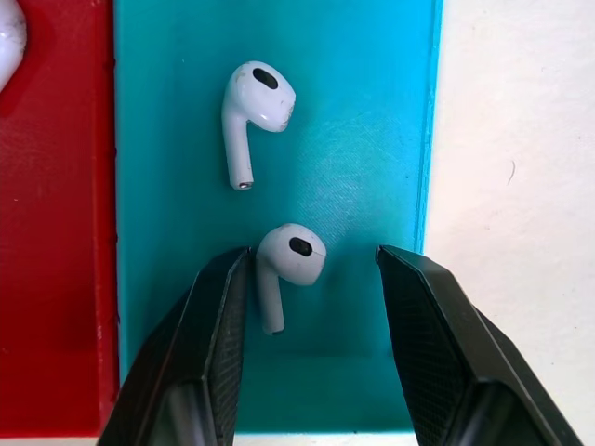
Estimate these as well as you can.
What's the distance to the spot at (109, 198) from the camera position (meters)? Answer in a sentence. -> I'd estimate 0.082 metres.
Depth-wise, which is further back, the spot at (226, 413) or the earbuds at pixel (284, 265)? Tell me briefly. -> The earbuds at pixel (284, 265).
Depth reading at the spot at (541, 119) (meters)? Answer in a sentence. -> I'd estimate 0.112 metres.
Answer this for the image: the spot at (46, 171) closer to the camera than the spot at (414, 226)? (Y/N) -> Y
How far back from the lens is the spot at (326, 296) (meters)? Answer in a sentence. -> That's 0.101 metres.
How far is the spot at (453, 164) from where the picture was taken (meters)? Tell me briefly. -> 0.110 metres from the camera.
